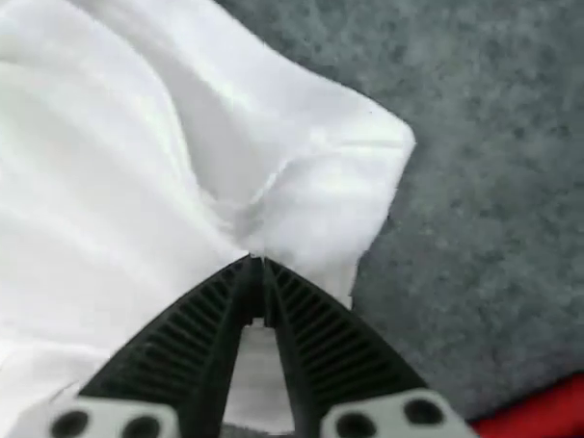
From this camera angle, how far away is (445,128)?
117 millimetres

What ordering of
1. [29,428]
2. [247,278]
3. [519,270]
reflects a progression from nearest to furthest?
1. [29,428]
2. [247,278]
3. [519,270]

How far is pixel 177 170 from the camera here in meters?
0.11

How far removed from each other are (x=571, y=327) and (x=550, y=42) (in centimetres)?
9.2

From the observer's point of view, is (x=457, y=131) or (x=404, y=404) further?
(x=457, y=131)

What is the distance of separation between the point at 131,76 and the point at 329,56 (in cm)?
4.8

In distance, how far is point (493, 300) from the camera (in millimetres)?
140

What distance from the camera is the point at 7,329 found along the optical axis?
12.2 centimetres

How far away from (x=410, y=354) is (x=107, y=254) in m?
0.10

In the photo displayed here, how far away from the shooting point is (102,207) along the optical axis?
116mm

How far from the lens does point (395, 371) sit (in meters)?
0.09

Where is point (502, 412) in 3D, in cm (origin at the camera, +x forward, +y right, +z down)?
(15.7, 7.5, 6.9)

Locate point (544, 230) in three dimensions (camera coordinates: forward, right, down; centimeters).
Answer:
(13.1, 7.5, 0.3)

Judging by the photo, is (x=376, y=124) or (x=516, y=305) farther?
(x=516, y=305)

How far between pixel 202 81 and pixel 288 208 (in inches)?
1.54

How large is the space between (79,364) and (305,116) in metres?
0.10

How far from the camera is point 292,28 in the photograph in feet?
0.34

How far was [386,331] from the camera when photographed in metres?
0.14

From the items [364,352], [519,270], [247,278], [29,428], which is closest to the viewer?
[29,428]

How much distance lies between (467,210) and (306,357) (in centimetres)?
6.7

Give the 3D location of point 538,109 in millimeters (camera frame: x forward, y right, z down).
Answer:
(116, 65, -29)

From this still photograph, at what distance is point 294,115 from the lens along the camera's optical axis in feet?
0.36
